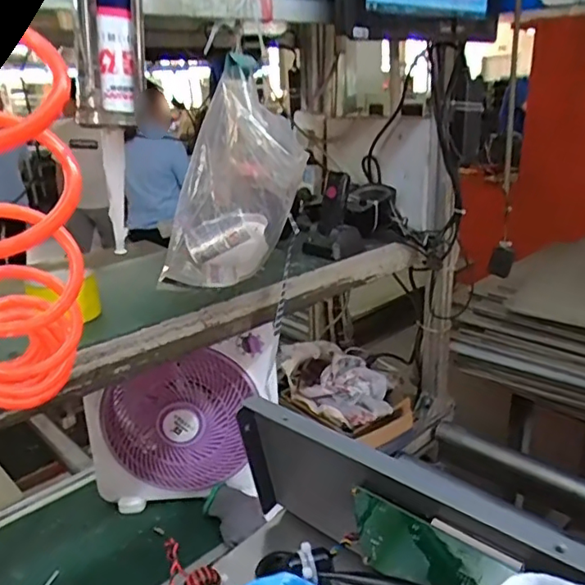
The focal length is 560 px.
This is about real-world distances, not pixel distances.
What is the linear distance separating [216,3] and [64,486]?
87.5cm

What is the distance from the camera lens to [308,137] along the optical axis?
128.8 centimetres

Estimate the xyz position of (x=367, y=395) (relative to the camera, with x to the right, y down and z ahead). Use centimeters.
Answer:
(15.4, 21.1, 114.8)

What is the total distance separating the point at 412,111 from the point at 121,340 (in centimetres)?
72.9

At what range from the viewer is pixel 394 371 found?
1.344m

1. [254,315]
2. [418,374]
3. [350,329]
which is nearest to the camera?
[254,315]

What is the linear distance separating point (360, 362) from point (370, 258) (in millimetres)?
274

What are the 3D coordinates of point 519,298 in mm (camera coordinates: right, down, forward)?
(473, 13, 1165)

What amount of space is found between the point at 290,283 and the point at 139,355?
0.273 metres

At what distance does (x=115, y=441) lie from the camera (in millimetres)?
961

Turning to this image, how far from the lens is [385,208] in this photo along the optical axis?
1.082 metres

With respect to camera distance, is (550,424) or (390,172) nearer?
(390,172)

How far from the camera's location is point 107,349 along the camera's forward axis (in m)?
0.684

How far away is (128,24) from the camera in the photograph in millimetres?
427

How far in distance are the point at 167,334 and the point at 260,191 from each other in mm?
225

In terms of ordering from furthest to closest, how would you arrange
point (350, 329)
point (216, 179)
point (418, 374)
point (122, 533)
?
point (350, 329) > point (418, 374) > point (122, 533) > point (216, 179)

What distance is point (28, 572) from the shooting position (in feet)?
2.839

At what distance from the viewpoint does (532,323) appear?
3.765ft

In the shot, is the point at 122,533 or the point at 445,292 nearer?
the point at 122,533

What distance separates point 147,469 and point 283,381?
401 mm

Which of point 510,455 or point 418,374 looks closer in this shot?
point 510,455

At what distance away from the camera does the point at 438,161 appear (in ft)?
3.704

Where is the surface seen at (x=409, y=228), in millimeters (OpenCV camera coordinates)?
(233, -128, 1117)
